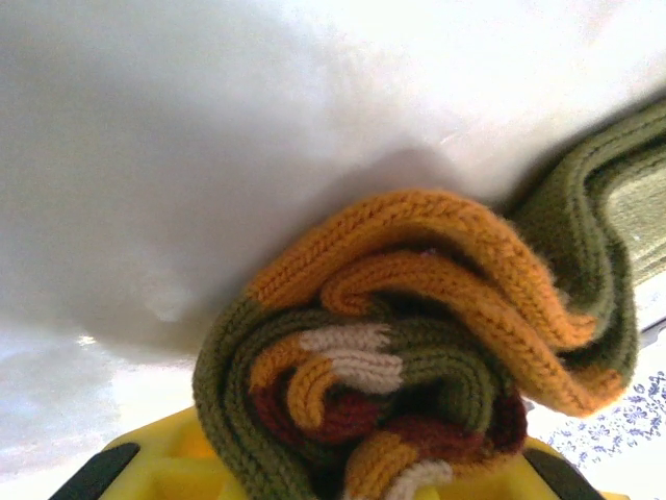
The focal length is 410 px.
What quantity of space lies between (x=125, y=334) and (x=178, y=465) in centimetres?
2.0

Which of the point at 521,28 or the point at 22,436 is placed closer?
the point at 521,28

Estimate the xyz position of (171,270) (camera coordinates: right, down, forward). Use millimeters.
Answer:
(-20, 2, 53)

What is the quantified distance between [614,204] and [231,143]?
0.217 ft

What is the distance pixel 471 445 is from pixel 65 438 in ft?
0.244

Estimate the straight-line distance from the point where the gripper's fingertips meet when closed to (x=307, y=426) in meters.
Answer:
0.043

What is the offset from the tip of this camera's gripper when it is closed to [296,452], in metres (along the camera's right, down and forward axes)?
(-0.005, -0.007, -0.039)

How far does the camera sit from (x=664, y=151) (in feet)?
0.219

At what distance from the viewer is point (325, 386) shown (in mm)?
53

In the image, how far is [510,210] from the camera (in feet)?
0.256

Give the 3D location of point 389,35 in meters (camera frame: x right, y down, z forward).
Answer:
(0.006, -0.021, 0.040)

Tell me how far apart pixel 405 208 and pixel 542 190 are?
1.22 inches

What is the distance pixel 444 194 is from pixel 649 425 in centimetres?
74.2

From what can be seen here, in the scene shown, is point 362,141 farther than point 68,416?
No

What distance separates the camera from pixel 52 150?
0.035 m

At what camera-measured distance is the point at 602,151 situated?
0.209ft

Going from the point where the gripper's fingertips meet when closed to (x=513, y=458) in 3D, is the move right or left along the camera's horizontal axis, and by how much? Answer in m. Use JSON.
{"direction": "right", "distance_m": 0.025}

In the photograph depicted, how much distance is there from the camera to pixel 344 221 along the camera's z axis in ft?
0.172

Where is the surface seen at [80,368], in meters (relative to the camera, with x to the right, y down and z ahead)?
(-0.038, 0.018, 0.062)

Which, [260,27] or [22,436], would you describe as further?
[22,436]

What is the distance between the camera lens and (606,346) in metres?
0.059

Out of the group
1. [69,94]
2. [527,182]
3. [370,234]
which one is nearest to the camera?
[69,94]

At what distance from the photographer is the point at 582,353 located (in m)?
0.060

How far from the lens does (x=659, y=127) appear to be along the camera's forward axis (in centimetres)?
6.7

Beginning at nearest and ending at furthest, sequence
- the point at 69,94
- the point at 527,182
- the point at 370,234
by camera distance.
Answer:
the point at 69,94
the point at 370,234
the point at 527,182

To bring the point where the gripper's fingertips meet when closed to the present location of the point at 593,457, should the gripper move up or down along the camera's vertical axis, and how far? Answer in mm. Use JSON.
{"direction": "down", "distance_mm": 279}
